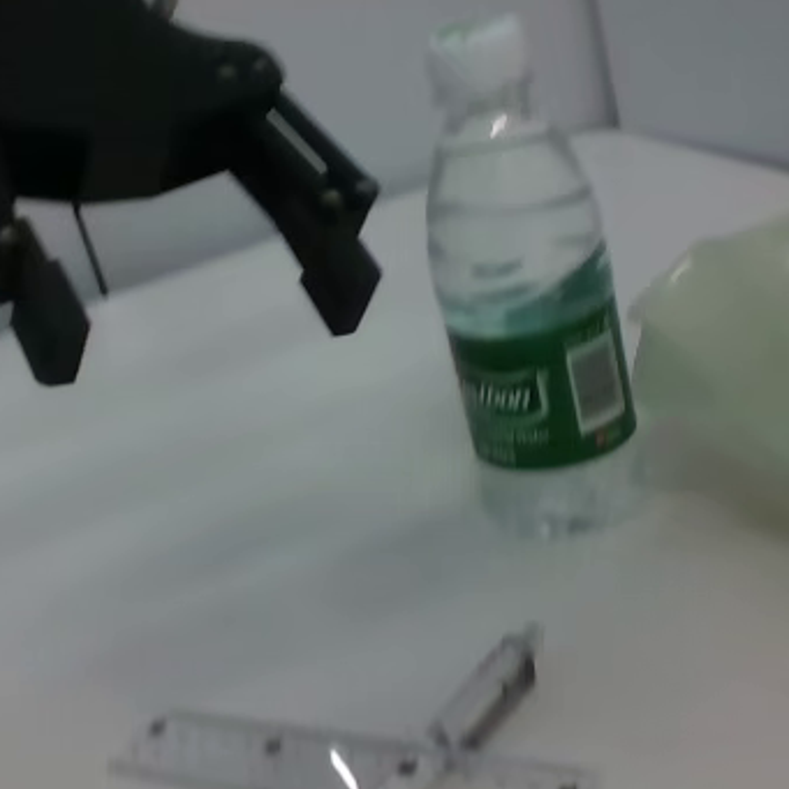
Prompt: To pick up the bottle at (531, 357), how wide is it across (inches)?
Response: 2.3 inches

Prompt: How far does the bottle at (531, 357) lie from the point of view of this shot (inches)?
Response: 18.1 inches

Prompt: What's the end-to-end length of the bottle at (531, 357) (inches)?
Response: 6.9 inches

